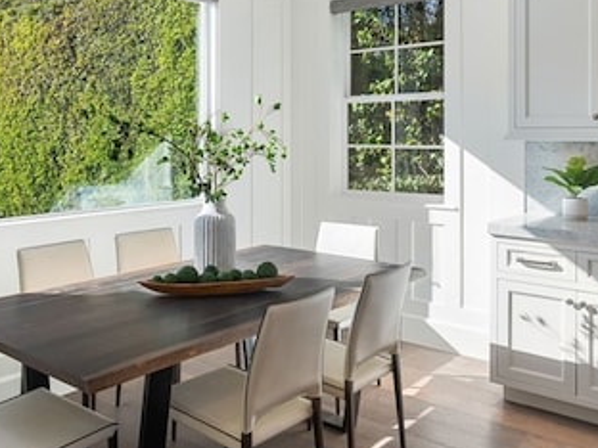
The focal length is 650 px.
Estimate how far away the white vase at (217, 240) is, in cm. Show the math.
Edges: (222, 200), (222, 272)
Real span: about 31.5 cm
Apparent span = 272 - 200 = 72 px
Depth = focal length * real span / apparent span = 650 * 31.5 / 72 = 284.4 cm
